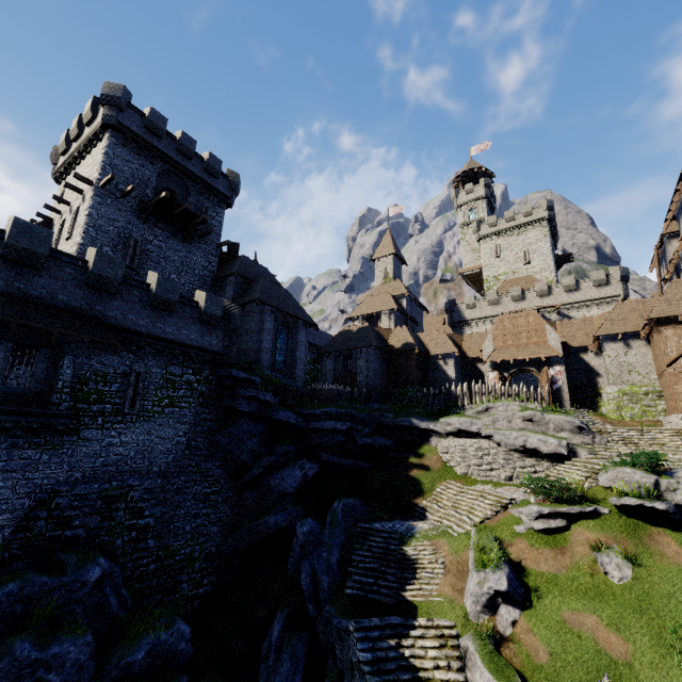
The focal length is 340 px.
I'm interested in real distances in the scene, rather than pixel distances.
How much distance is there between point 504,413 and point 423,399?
939cm

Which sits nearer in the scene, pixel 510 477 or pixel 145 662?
pixel 145 662

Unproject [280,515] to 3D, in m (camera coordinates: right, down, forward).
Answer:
(-3.57, 10.33, 20.22)

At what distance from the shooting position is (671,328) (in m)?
23.2

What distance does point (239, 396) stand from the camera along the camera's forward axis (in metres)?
21.9

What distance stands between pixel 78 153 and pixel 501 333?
3863 cm

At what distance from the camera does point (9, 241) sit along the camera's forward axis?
1387 cm

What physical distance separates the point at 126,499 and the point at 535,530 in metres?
19.2

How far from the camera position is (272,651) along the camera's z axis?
15.0 meters

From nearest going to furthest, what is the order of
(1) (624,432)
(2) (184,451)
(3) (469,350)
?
(2) (184,451) < (1) (624,432) < (3) (469,350)

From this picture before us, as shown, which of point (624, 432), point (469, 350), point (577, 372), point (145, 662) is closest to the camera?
point (145, 662)

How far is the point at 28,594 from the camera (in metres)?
11.9

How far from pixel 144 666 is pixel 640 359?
34.8 m

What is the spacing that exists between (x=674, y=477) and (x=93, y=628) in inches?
957

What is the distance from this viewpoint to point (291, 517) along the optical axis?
20391mm

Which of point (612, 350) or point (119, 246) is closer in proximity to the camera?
point (119, 246)

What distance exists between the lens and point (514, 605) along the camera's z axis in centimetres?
1298

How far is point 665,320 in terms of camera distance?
23.5 m

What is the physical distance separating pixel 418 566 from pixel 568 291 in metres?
40.4

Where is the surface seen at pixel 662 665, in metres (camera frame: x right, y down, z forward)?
(9.83, 9.93, 10.44)

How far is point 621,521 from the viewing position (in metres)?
14.3

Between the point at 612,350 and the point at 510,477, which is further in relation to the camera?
the point at 612,350

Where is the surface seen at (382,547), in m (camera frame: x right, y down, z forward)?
(2.08, 10.44, 17.27)
